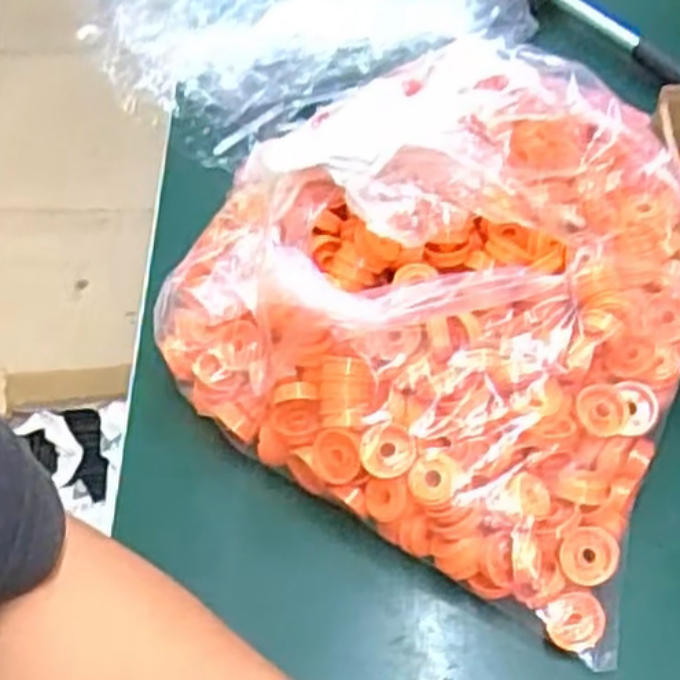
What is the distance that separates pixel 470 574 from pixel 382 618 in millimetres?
46

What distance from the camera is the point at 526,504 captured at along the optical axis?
403 millimetres

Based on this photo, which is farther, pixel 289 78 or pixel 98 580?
pixel 289 78

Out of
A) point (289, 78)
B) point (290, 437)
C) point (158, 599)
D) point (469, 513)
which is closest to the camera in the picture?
point (158, 599)

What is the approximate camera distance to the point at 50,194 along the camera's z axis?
1780mm

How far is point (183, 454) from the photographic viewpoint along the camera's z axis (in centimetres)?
47.9

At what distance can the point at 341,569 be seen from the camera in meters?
0.432

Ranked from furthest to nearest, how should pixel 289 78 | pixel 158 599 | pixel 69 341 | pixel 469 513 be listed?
pixel 69 341 > pixel 289 78 > pixel 469 513 > pixel 158 599

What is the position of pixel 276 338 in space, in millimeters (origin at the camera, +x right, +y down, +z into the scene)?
(-30, 0, 446)

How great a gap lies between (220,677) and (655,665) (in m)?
0.203

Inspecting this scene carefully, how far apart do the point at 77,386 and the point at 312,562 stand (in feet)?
2.869

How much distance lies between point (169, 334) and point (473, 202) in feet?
0.546

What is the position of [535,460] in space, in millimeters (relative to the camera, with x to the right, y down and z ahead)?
(88, 55, 406)

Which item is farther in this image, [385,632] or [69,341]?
[69,341]

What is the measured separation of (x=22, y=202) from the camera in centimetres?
178.6

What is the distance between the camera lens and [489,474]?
0.403 metres

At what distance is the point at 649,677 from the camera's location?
1.299ft

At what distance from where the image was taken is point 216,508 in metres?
0.461

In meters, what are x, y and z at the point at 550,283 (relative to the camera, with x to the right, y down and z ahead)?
(0.099, -0.026, 0.429)

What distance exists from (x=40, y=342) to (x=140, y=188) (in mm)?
331

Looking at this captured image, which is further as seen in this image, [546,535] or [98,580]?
[546,535]

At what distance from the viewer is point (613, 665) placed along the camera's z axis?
38.8 cm

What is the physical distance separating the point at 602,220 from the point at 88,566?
0.285 m
